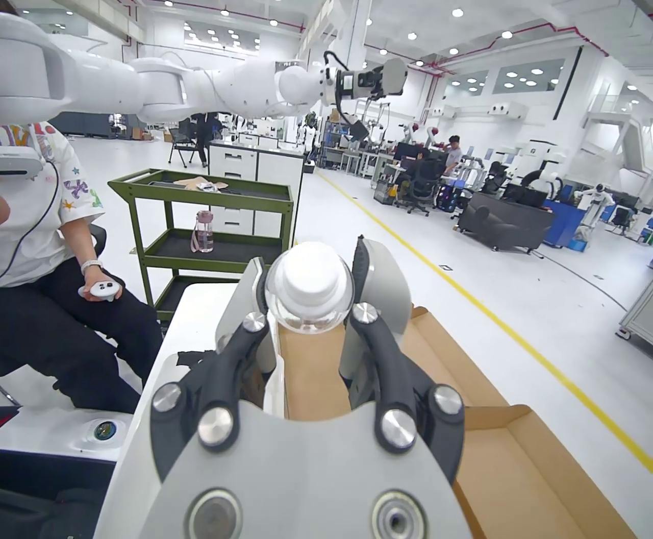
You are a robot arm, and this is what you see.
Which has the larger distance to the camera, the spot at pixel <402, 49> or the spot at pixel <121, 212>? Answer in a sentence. Of the spot at pixel <402, 49> and the spot at pixel <121, 212>, the one with the larger depth is the spot at pixel <402, 49>.
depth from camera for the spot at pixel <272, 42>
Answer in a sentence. From where the picture was taken, the spot at pixel <272, 42> is about 5.5 m away.
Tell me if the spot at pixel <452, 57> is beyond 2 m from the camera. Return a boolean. true
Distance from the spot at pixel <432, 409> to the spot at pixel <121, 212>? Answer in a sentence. Measured point to point, the spot at pixel <121, 212> and the spot at pixel <432, 409> are 3.2 m apart.
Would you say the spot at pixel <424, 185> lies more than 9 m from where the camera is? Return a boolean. false
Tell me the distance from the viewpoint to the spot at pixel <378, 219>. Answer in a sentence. In camera coordinates, the spot at pixel <378, 219> has a depth of 3.4 m.
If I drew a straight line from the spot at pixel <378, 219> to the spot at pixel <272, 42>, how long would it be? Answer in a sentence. The spot at pixel <272, 42> lies at a distance from the spot at pixel <378, 219> of about 5.3 m.
